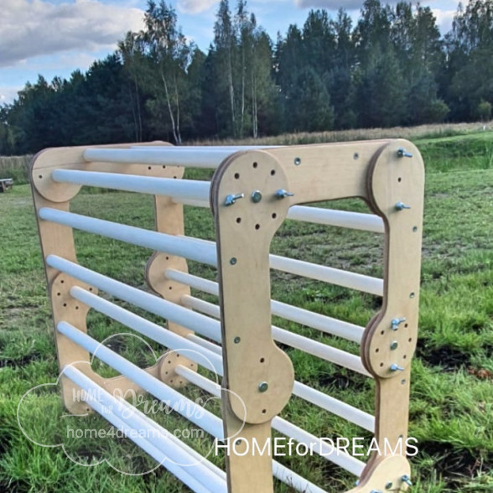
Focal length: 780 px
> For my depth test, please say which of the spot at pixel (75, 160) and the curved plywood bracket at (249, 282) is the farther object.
The spot at pixel (75, 160).
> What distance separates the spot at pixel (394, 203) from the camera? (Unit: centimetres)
135.9 centimetres.
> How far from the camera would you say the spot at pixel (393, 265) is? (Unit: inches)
54.7 inches.
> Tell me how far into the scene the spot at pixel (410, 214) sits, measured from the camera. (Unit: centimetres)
139.0 centimetres.
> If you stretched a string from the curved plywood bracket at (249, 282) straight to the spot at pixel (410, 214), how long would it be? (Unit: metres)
0.352 metres.
